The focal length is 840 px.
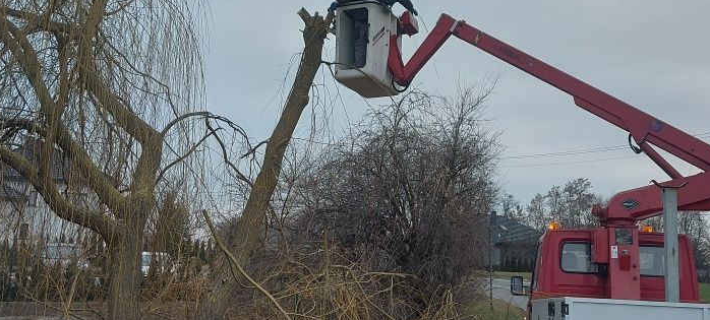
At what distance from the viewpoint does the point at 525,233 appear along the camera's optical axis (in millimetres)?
29608

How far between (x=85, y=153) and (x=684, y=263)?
249 inches

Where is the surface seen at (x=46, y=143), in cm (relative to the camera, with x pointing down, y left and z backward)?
(-8, 158, -440)

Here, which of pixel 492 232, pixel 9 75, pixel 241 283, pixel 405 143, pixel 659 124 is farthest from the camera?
pixel 492 232

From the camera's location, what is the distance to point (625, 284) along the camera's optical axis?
811 centimetres

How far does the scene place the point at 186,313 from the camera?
578 centimetres

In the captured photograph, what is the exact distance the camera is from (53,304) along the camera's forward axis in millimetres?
5164

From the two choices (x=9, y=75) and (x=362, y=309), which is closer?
(x=9, y=75)

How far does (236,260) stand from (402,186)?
8.03 meters

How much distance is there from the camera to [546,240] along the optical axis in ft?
29.2

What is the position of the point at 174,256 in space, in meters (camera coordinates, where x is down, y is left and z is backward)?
(0.61, 1.14, -5.40)

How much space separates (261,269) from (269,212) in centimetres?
57

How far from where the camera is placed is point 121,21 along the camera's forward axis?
186 inches

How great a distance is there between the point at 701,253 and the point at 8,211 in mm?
42396

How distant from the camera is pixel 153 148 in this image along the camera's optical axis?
466 cm

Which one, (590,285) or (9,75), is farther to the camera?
(590,285)

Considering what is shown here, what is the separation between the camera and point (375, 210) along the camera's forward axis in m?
12.9

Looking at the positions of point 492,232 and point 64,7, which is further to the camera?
point 492,232

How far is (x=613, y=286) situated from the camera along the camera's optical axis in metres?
8.13

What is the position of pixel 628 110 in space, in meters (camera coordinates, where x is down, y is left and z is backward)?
(-0.50, -2.76, -8.33)

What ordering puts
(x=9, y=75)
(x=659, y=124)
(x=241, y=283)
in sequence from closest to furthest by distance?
(x=9, y=75), (x=241, y=283), (x=659, y=124)

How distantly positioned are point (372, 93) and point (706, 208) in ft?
11.8

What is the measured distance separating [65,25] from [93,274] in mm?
1653
